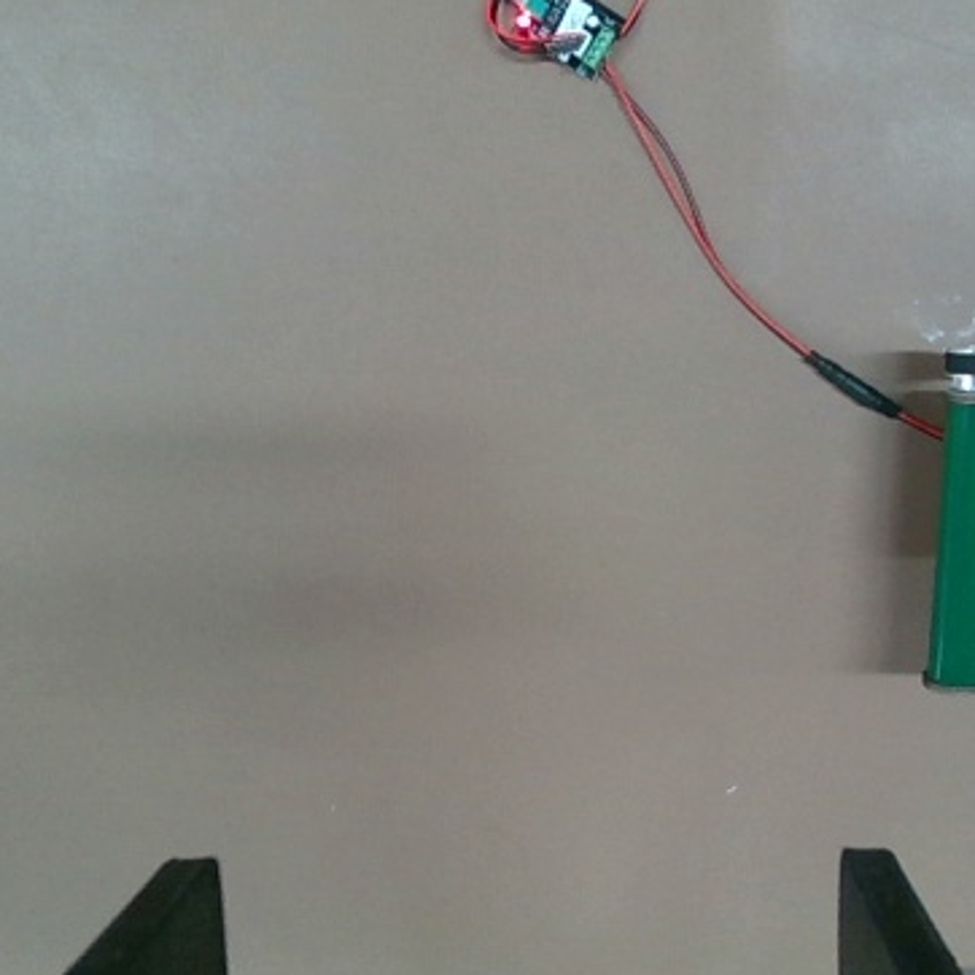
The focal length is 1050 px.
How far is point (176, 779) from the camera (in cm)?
65.6
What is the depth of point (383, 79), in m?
0.56
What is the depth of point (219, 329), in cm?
59.0
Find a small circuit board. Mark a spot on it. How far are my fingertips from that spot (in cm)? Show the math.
Where the fingertips would meet: pixel (538, 877), depth ~ 16.4 cm
Small circuit board: pixel (569, 20), depth ~ 53.3 cm
Forward = object depth - fingertip depth = 53.3 - 16.4 = 36.9 cm
Right of the fingertips ~ -0.7 cm
Down from the fingertips ~ -29.9 cm
Distance = sqrt(forward**2 + right**2 + down**2) = sqrt(36.9**2 + (-0.7)**2 + (-29.9)**2) = 47.5 cm
